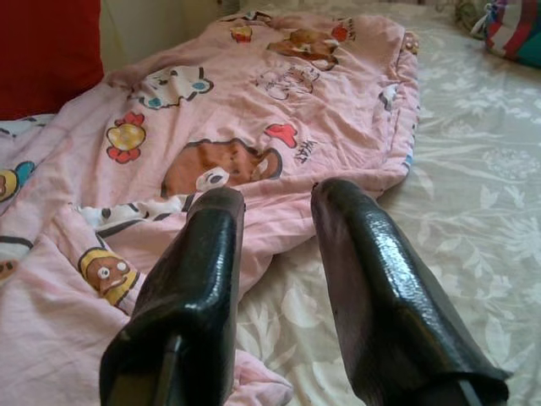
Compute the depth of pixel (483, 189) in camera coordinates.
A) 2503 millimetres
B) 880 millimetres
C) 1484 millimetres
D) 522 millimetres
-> D
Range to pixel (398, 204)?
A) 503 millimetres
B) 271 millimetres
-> A
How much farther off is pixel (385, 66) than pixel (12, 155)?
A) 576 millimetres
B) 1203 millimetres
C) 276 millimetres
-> C
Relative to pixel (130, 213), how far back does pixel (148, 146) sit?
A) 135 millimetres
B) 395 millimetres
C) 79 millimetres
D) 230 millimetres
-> A
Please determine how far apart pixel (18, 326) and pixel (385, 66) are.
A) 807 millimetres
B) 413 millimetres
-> A
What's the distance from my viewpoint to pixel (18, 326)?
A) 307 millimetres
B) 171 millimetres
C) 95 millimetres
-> A
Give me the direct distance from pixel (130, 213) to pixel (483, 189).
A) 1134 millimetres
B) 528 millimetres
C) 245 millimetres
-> B
